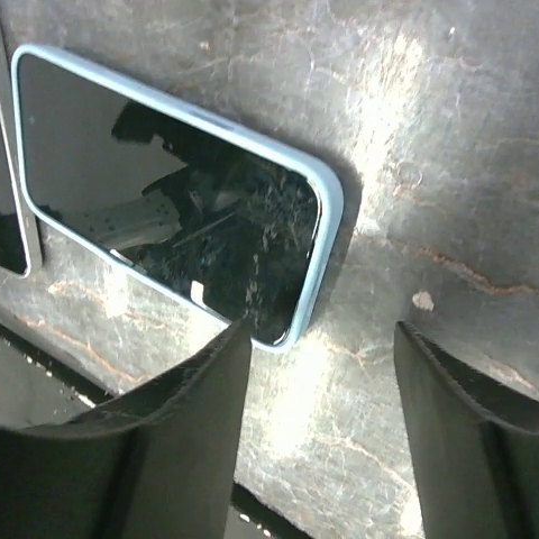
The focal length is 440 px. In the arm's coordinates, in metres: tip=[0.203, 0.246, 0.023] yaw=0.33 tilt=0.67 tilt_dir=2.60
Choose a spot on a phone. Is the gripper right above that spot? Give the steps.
Phone: at (217, 213)
Spot straight below the gripper: (341, 314)
Offset right in the picture ≈ -0.043 m
Offset up in the picture ≈ 0.036 m
Picture right, in the arm's axes = (cos(yaw), sin(yaw)) = (cos(0.33), sin(0.33)) = (0.946, 0.324)
Picture up, in the arm's axes = (-sin(yaw), cos(yaw)) = (-0.324, 0.946)
Move = offset right * picture right + offset up * picture up = -0.043 * (0.946, 0.324) + 0.036 * (-0.324, 0.946) = (-0.052, 0.020) m
Goal = tip + move = (0.203, 0.246) + (-0.052, 0.020) = (0.151, 0.266) m
Distance to move = sqrt((-0.052)^2 + 0.020^2) = 0.056 m
Lined up (within 0.02 m)? 0.056 >= 0.02, so no
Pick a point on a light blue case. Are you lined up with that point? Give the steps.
Light blue case: at (322, 179)
Spot straight below the gripper: (341, 314)
Offset right in the picture ≈ -0.001 m
Offset up in the picture ≈ 0.051 m
Picture right, in the arm's axes = (cos(yaw), sin(yaw)) = (cos(0.33), sin(0.33)) = (0.946, 0.324)
Picture up, in the arm's axes = (-sin(yaw), cos(yaw)) = (-0.324, 0.946)
Move = offset right * picture right + offset up * picture up = -0.001 * (0.946, 0.324) + 0.051 * (-0.324, 0.946) = (-0.017, 0.048) m
Goal = tip + move = (0.203, 0.246) + (-0.017, 0.048) = (0.186, 0.294) m
Distance to move = sqrt((-0.017)^2 + 0.048^2) = 0.051 m
Lined up (within 0.02 m)? 0.051 >= 0.02, so no
